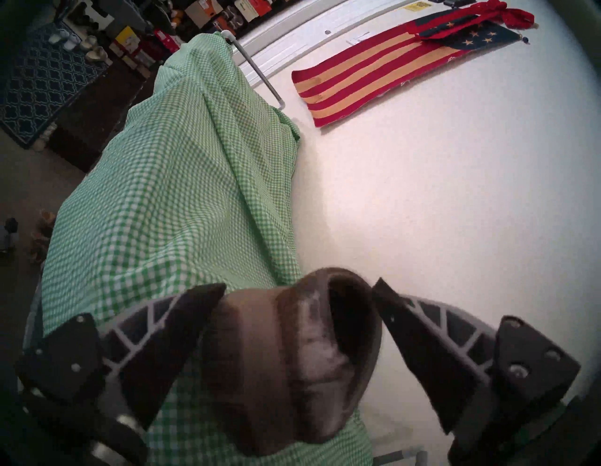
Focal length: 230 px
Prompt: Say the depth of the spot at x=323, y=33.
[A] 45.0 inches
[B] 25.0 inches
[C] 81.2 inches
[D] 13.9 inches
Response: A

Prompt: Based on this photo, what's the distance between the spot at x=323, y=33 and the spot at x=283, y=4?
[A] 32.8 inches
[B] 65.5 inches
Response: A

Prompt: How far from the camera would you say the spot at x=319, y=44 is?
[A] 100.0 inches
[B] 71.1 inches
[C] 50.5 inches
[D] 35.9 inches
Response: D

Prompt: Does the spot at x=88, y=328 fall at a range of less than 1.3 inches from the camera?
[A] Yes
[B] No
Response: B

Prompt: From this vantage point, how far off is the spot at x=150, y=382?
[A] 0.8 inches
[B] 0.4 inches
[C] 1.4 inches
[D] 2.4 inches
Response: D

